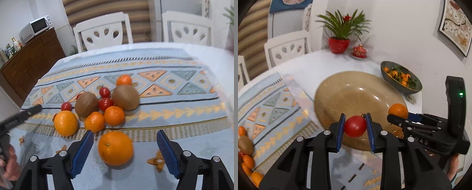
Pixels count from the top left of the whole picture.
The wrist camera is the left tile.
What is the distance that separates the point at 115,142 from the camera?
149mm

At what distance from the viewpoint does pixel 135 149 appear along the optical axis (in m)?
0.180

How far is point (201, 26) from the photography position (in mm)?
428

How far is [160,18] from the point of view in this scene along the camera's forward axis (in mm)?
814

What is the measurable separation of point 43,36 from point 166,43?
160.7 cm

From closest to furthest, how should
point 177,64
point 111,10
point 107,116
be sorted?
1. point 107,116
2. point 177,64
3. point 111,10

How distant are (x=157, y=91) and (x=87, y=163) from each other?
0.738ft

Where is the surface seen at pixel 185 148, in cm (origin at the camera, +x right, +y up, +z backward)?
(12.2, -9.6, -15.4)

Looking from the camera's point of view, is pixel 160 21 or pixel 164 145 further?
pixel 160 21

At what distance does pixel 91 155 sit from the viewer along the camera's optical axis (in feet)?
0.612

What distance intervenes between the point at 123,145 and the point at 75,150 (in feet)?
0.286

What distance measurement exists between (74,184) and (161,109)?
0.240m

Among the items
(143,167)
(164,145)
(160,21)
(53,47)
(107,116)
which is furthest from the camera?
(53,47)

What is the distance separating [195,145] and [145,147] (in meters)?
0.098

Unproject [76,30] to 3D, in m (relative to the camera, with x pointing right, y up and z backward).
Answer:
(-0.277, 0.433, -0.609)

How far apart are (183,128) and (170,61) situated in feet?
0.762

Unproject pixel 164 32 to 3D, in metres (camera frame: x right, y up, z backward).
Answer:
(0.260, 0.363, -0.519)

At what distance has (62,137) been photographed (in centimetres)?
22.7

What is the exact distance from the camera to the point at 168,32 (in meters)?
0.517

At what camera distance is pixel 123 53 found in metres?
0.437

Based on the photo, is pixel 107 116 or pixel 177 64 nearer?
pixel 107 116

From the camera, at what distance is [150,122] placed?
20.9 cm

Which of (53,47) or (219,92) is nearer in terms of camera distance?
(219,92)
